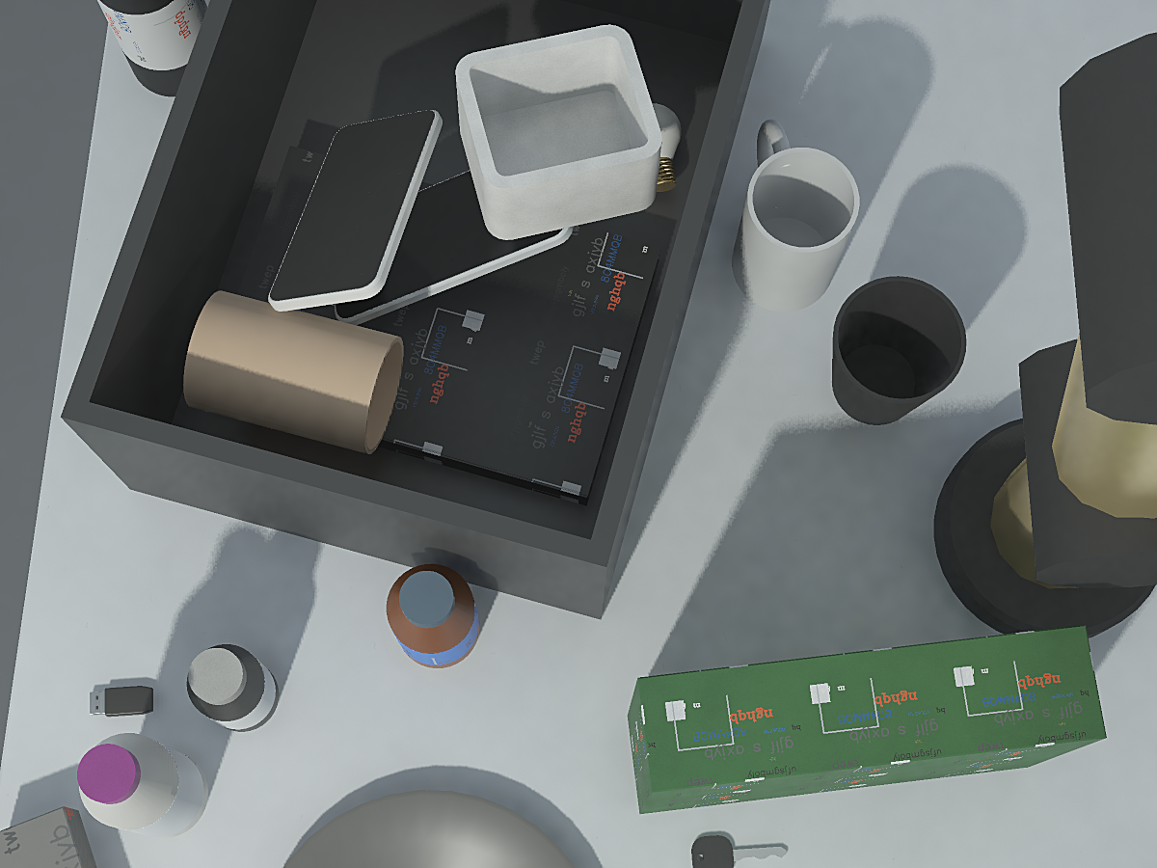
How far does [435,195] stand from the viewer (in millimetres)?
1173

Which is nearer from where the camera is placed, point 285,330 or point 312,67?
point 285,330

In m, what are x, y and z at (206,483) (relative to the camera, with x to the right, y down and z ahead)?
(-0.210, 0.028, 1.094)

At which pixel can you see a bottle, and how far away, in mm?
(142,786), 1014 mm

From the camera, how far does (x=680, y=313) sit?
109.3cm

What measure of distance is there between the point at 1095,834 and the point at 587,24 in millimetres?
599

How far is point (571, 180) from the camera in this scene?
3.511 feet

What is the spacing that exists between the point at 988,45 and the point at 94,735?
716 mm

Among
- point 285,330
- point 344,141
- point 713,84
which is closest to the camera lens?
point 285,330

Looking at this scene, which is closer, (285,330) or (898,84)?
(285,330)

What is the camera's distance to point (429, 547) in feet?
3.586

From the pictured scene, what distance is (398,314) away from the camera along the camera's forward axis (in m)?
1.190

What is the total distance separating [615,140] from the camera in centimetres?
113.9

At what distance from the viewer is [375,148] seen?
3.771 ft

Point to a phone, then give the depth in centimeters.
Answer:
(356, 212), 111.3 centimeters

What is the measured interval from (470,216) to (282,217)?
13.0 centimetres

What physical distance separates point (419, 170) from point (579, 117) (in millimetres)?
102

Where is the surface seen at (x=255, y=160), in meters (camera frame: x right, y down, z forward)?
(-0.205, -0.173, 1.224)

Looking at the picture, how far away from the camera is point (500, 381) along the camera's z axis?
1180 millimetres
